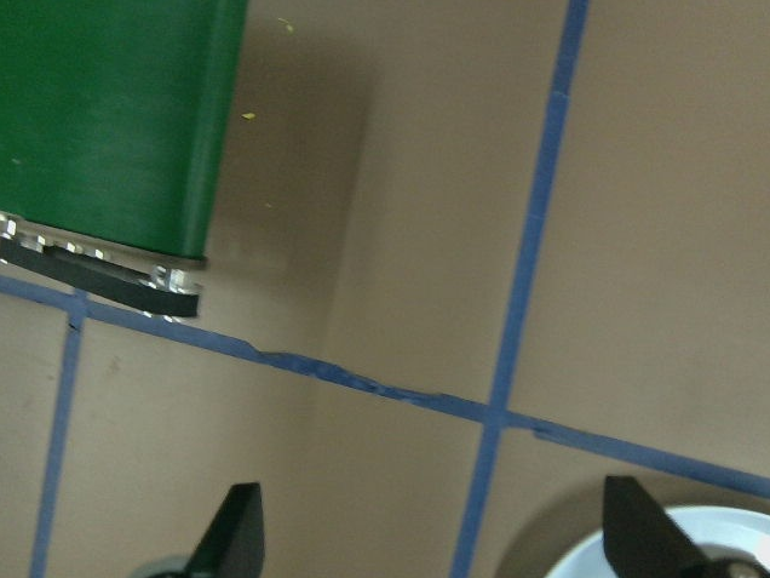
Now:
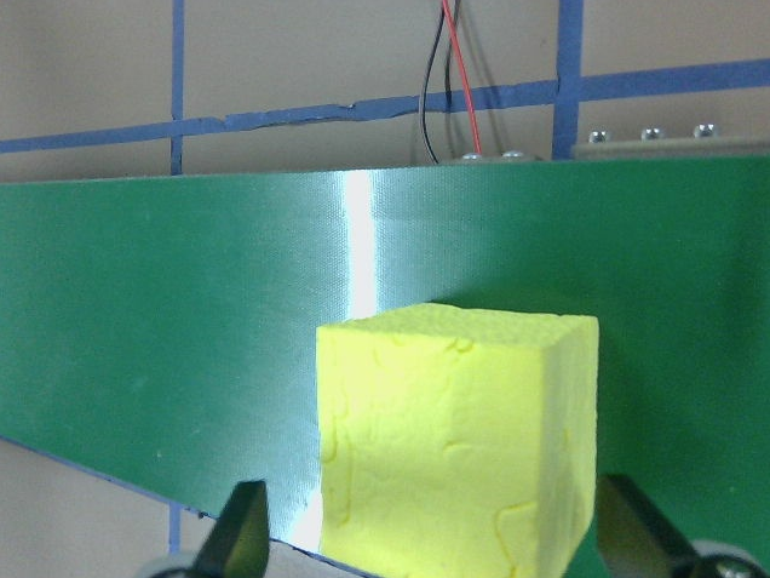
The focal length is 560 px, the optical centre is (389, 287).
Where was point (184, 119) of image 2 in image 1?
out of view
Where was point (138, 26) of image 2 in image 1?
out of view
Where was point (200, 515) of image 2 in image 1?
out of view
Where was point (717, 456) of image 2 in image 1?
[142, 84]
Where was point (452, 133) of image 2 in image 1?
out of view
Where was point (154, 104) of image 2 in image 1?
out of view
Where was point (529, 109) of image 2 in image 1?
out of view
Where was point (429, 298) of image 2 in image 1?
out of view
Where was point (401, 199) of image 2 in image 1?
out of view
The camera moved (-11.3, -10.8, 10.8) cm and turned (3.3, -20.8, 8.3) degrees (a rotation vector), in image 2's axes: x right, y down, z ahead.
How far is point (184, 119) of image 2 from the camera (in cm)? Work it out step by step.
Match in image 1: out of view, so can't triangulate
Depth ≈ 34.6 cm
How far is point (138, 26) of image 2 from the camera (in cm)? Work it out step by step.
Match in image 1: out of view, so can't triangulate
Depth ≈ 36.2 cm
